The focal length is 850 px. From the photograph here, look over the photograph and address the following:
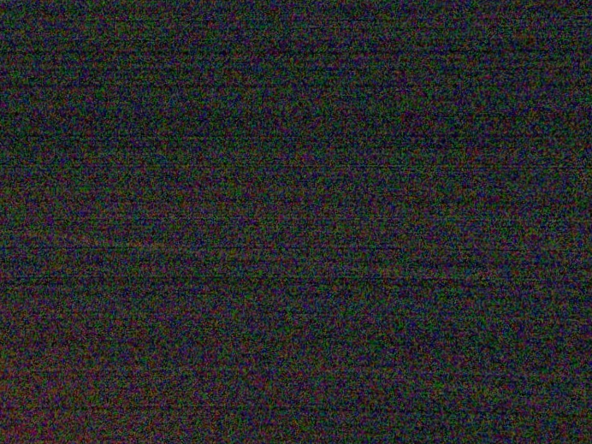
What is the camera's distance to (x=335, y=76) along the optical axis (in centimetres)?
4538

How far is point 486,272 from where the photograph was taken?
30.6ft

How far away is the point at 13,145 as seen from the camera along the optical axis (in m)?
50.7

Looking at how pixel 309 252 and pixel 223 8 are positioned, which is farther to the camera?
pixel 223 8

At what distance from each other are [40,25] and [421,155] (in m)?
26.7

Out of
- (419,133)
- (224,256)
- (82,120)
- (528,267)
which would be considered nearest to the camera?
(528,267)

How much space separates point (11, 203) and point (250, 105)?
94.8 ft

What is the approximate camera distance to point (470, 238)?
10.3 metres

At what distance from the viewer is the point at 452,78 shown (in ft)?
126

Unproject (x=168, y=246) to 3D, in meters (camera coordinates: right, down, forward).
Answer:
(-1.69, 0.32, 11.23)

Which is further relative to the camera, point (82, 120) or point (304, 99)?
point (82, 120)

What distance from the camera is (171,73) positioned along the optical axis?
48.9 metres

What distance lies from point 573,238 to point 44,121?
45.8 m

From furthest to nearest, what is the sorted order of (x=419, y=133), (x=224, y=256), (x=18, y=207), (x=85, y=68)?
(x=85, y=68)
(x=419, y=133)
(x=18, y=207)
(x=224, y=256)

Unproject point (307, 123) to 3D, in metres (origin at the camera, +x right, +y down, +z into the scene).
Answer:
(0.53, -4.87, 43.73)

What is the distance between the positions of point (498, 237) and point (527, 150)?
94.1 ft

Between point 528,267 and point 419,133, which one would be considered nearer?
point 528,267

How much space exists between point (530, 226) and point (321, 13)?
37.6 metres

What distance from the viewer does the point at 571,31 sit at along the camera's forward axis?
126 ft

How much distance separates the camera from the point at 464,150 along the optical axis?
130 feet

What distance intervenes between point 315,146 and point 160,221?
96.5 ft

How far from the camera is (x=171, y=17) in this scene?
2137 inches

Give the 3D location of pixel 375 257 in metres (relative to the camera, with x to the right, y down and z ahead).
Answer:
(0.89, 0.39, 10.29)
